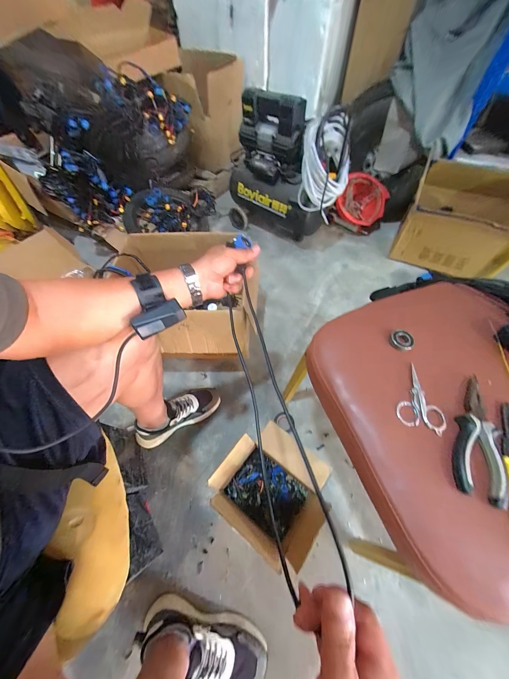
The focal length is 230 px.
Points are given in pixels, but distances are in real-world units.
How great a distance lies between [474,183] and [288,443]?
1.308m

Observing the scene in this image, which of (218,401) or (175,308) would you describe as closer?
(175,308)

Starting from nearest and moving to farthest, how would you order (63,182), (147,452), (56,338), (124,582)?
(56,338) → (124,582) → (147,452) → (63,182)

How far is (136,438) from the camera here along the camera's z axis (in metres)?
0.670

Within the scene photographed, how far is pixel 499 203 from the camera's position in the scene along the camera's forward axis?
3.203ft

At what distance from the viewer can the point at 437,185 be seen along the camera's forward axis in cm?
106.4

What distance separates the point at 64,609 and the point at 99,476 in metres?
0.162

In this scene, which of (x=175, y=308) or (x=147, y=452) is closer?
(x=175, y=308)

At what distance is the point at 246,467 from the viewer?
2.130 ft

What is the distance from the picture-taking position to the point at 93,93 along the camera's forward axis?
952mm

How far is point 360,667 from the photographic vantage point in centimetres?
18.0

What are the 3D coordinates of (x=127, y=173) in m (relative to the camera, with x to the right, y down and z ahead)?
(-0.581, -0.760, 1.075)

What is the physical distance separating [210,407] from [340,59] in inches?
67.37

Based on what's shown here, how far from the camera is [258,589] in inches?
21.79

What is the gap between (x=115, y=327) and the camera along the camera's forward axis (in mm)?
327

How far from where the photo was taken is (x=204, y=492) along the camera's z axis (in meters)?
0.646

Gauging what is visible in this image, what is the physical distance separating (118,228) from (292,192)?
790mm

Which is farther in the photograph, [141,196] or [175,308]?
[141,196]

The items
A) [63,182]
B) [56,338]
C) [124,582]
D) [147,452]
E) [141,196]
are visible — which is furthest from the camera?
[141,196]

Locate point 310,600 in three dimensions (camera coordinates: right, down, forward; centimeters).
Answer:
(5.3, 24.6, 22.2)

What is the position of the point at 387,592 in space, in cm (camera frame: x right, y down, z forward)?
(31.8, 60.6, 56.2)

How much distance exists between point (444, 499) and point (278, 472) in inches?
17.96

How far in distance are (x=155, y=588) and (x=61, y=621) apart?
0.304 m
